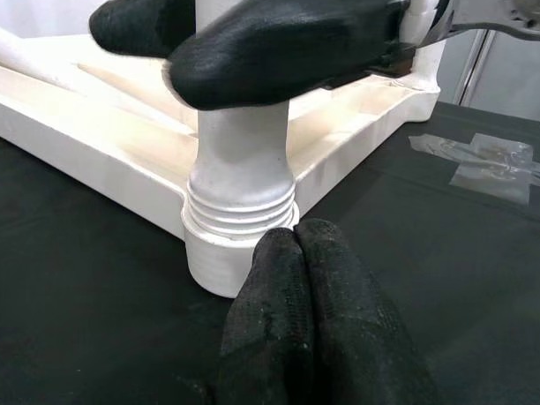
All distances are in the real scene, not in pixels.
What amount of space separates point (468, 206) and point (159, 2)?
25.9 cm

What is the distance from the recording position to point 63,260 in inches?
7.14

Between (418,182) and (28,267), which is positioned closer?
(28,267)

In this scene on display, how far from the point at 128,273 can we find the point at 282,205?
87 mm

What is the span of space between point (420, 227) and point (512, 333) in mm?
88

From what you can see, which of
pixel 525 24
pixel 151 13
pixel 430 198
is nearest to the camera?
pixel 151 13

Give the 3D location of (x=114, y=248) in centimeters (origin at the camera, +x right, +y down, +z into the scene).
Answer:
(-8.3, 2.4, 19.0)

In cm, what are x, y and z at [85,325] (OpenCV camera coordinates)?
(-7.8, 5.2, 15.2)

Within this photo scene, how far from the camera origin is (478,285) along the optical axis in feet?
0.649

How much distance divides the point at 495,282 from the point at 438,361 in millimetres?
75

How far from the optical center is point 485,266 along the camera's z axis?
0.213m

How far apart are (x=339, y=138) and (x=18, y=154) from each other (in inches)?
9.24

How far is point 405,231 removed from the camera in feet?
0.774

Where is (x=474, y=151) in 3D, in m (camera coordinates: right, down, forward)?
(0.217, -0.054, 0.373)

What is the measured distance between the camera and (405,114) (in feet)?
1.351

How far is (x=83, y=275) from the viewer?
17.4 cm

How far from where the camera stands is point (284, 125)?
136 mm

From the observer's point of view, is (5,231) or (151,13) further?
(5,231)

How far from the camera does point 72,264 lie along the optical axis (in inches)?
7.09

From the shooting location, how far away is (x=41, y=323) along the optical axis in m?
0.151

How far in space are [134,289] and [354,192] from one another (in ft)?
0.563

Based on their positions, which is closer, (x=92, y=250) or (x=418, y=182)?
(x=92, y=250)

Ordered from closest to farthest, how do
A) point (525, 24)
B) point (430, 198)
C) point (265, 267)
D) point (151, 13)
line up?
point (265, 267) → point (151, 13) → point (525, 24) → point (430, 198)
